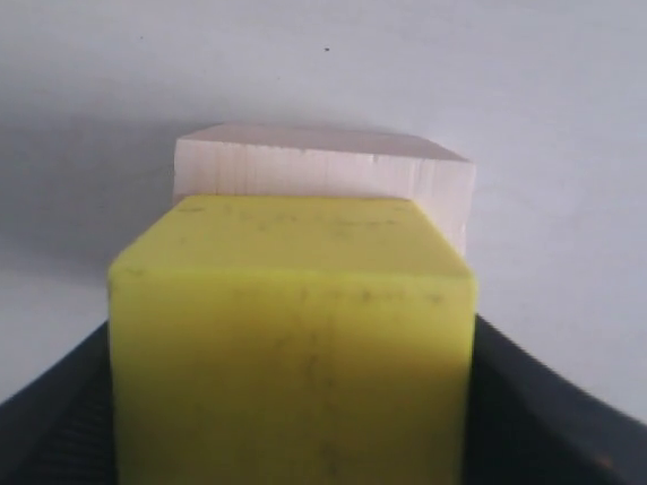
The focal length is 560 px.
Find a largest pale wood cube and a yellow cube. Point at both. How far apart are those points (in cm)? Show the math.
Largest pale wood cube: at (231, 157), depth ≈ 15.1 cm
Yellow cube: at (291, 335), depth ≈ 8.8 cm
Difference in the image plane ≈ 3.5 cm
Depth difference = 15.1 − 8.8 = 6.3 cm
Straight-line distance = √(difference in the image plane² + depth difference²) = √(3.5² + 6.3²) = 7.2 cm
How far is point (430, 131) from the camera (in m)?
0.224
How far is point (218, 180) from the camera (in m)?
0.151
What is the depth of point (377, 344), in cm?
8.8
